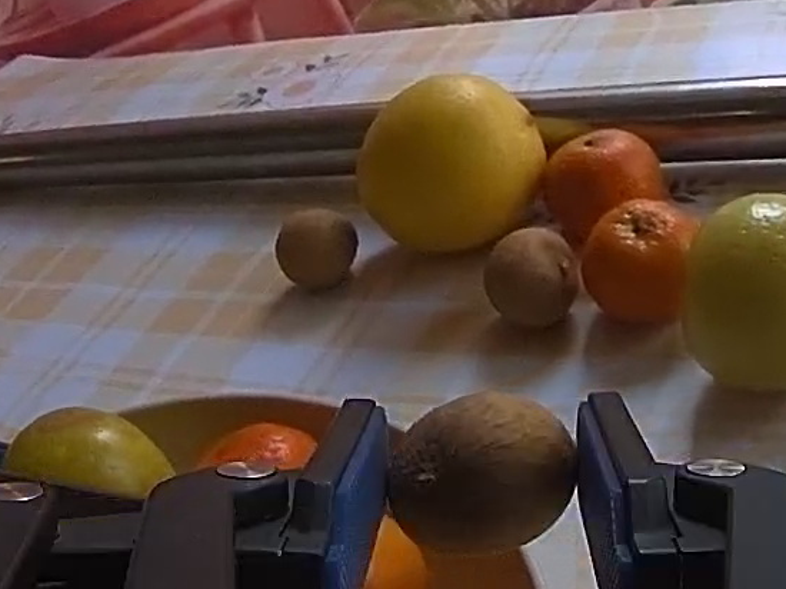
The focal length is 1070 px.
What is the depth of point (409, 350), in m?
0.32
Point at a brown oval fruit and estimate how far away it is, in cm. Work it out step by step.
Location: (486, 472)
Endpoints: (482, 392), (482, 552)
Apparent span = 552 - 392 = 160 px
Real span: about 2.1 cm
Depth = focal length * real span / apparent span = 1070 * 2.1 / 160 = 14.0 cm
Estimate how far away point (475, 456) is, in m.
0.13
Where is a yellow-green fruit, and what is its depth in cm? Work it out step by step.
Location: (455, 156)
Endpoints: (385, 230), (515, 100)
Apparent span = sqrt((515 - 385)^2 + (230 - 100)^2) = 184 px
Real span: about 5.9 cm
Depth = focal length * real span / apparent span = 1070 * 5.9 / 184 = 34.3 cm
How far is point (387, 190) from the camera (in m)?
0.34
